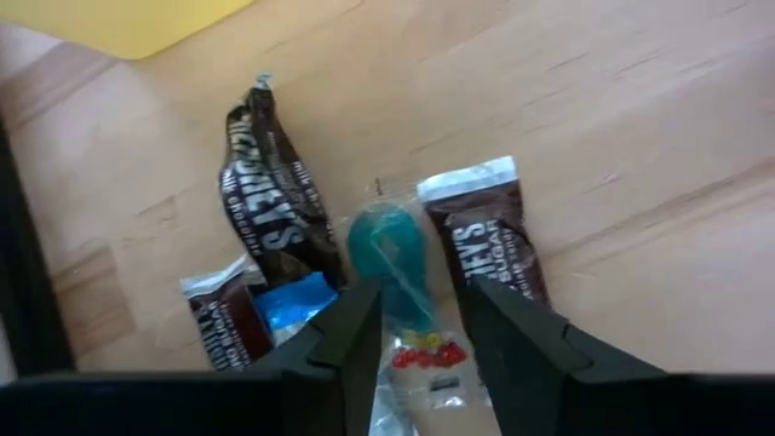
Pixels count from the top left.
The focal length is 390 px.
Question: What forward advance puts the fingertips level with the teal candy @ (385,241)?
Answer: Approx. 1.9cm.

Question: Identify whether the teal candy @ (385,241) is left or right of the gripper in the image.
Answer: Left.

